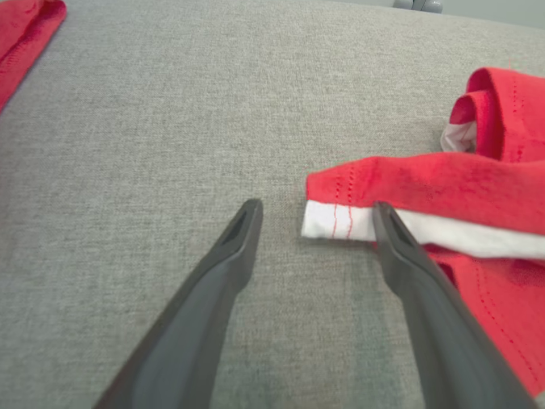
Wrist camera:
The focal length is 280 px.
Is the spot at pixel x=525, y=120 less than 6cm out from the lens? no
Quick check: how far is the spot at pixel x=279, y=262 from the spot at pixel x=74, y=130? about 11.9cm
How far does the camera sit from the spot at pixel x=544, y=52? about 20.6cm
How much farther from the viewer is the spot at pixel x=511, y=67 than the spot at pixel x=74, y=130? about 4.1cm
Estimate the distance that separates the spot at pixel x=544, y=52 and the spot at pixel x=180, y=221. about 32.4cm
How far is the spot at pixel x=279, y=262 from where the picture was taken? about 11.2cm
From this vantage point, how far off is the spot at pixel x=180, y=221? about 12.0cm
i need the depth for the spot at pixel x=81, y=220 about 12.1cm
